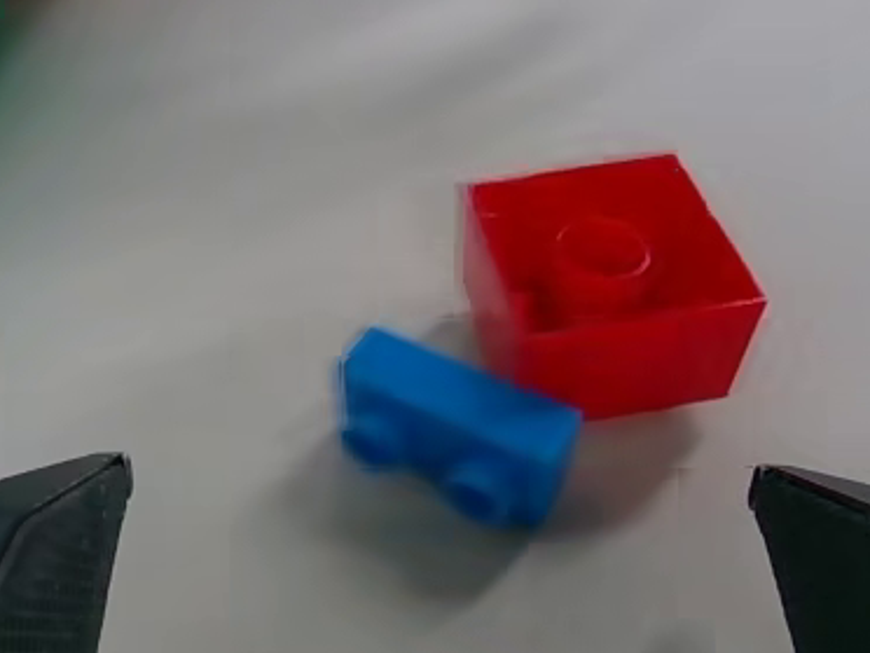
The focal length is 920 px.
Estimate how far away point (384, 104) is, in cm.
17.9
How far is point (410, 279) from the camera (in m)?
0.150
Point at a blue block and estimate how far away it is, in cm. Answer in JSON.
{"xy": [459, 422], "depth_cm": 11.9}
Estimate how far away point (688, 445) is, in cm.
12.8
